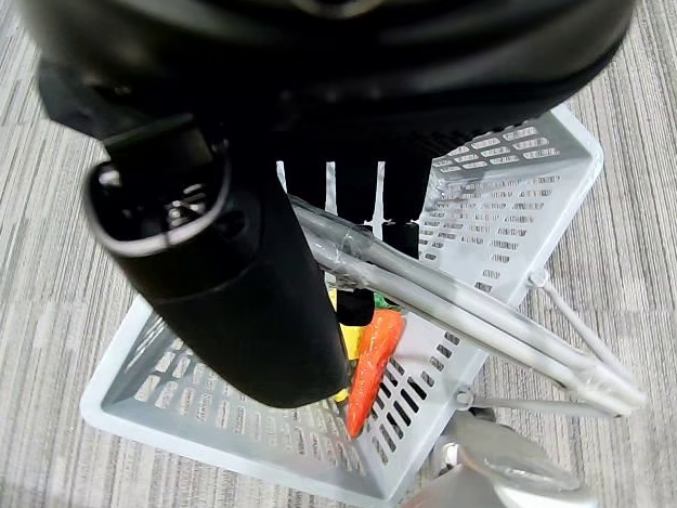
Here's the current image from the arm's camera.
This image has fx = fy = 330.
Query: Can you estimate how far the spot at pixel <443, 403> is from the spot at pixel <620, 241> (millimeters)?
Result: Looks like 515 millimeters.
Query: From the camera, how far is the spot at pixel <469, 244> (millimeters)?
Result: Roughly 355 millimeters from the viewpoint.
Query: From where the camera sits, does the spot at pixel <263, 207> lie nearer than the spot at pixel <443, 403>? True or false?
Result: True.
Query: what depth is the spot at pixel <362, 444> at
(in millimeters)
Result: Roughly 327 millimeters.
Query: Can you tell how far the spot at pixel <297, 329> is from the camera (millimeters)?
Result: 62 millimeters or so.
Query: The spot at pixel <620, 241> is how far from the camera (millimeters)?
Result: Maybe 570 millimeters.
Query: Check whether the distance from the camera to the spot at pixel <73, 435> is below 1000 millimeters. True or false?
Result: True.
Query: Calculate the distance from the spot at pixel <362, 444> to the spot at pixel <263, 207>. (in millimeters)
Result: Roughly 342 millimeters in a straight line.
